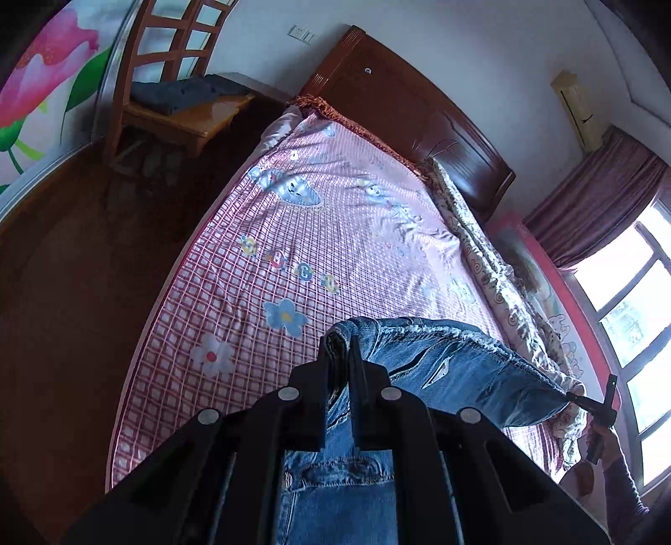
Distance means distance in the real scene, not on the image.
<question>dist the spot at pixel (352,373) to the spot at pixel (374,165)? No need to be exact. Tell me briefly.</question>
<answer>About 44 inches.</answer>
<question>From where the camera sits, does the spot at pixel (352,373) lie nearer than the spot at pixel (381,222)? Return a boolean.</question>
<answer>True</answer>
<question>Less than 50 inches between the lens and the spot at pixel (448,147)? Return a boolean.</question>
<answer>False</answer>
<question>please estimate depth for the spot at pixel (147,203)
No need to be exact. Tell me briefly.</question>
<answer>Looks like 34 inches.</answer>
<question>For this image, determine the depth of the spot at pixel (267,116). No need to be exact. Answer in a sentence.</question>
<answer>I'd estimate 41 inches.</answer>
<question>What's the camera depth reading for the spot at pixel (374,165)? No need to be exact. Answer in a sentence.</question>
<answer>I'd say 41 inches.</answer>
